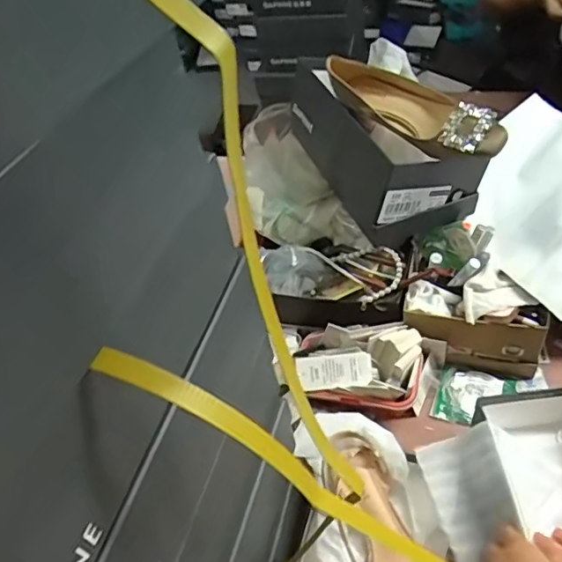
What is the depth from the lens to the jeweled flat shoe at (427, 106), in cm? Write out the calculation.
Edges: (326, 70), (507, 139)
Actual span across the view ≈ 24.6 cm
Span in pixels = sqrt((507 - 326)^2 + (139 - 70)^2) = 194 px
Focal length ≈ 550 px
Distance = focal length * actual span / span in pixels = 550 * 24.6 / 194 = 69.7 cm
